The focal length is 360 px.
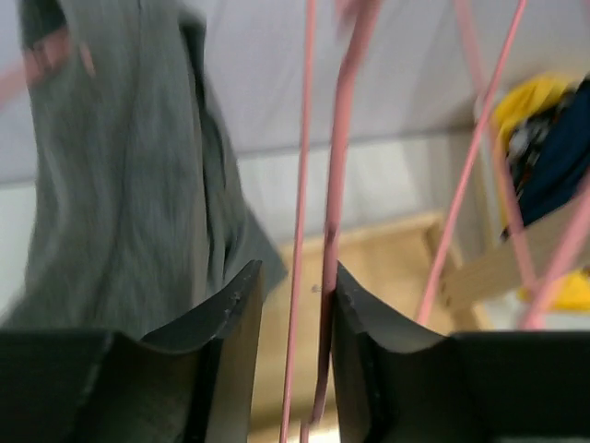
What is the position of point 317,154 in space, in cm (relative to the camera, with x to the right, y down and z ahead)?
(3.6, -11.8, 60.6)

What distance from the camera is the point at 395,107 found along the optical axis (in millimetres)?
558

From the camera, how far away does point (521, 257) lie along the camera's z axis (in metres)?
0.344

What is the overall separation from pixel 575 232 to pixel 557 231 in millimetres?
19

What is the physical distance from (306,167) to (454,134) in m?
0.276

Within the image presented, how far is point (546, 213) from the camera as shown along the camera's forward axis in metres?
0.413

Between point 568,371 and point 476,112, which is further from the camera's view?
point 476,112

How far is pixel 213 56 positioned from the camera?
41.0cm

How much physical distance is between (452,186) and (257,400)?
443 mm

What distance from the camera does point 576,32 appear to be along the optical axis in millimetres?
483

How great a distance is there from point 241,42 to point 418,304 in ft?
1.361

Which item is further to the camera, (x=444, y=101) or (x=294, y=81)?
(x=444, y=101)

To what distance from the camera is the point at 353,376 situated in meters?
0.067

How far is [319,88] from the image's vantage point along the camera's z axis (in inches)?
19.35

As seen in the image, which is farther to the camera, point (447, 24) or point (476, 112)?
point (476, 112)

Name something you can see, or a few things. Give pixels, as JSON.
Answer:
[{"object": "pink hanger", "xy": [339, 138]}, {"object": "pink hangers", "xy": [336, 185]}]

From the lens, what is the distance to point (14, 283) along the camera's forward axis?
0.515 meters

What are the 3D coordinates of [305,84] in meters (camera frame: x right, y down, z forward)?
(0.012, -0.179, 0.457)
